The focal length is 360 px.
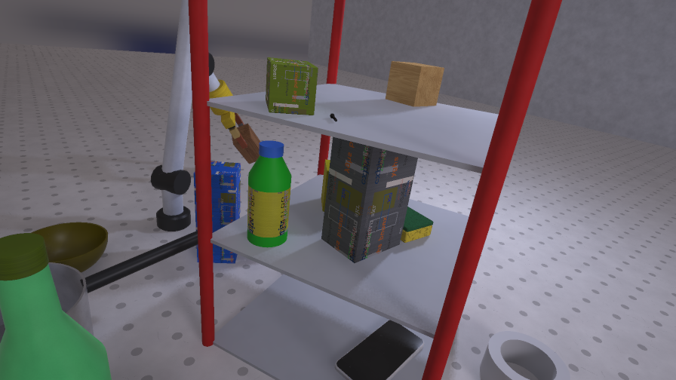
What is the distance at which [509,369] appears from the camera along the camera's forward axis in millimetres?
512

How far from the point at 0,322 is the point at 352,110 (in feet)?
1.945

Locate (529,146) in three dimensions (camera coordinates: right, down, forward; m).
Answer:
(1.062, -0.241, 2.026)

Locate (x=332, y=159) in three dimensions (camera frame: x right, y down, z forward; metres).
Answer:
(-0.007, -0.039, 0.461)

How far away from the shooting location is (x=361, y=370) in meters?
0.523

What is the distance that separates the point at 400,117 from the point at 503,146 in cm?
18.8

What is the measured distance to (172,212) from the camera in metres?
0.815

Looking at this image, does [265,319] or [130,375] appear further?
[265,319]

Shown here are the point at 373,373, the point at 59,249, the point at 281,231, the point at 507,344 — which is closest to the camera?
the point at 281,231

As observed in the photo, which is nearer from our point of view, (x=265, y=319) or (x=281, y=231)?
(x=281, y=231)

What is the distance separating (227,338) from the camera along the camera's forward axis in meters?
0.558

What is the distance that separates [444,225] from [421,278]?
168 millimetres

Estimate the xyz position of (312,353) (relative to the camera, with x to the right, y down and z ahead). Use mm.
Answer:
(-38, 247, 551)

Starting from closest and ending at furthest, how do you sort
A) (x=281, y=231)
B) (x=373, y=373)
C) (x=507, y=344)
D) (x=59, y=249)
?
(x=281, y=231) < (x=373, y=373) < (x=507, y=344) < (x=59, y=249)

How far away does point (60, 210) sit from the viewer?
2.781ft

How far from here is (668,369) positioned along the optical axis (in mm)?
611

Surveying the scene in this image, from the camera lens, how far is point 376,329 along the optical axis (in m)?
0.612

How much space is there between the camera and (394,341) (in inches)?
22.82

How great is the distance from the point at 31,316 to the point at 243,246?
24.1 cm

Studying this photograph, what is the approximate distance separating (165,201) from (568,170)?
1.689 meters

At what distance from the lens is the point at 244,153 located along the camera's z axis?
1064 millimetres

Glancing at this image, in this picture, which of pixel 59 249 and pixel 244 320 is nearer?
pixel 244 320

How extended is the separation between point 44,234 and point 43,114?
1148mm
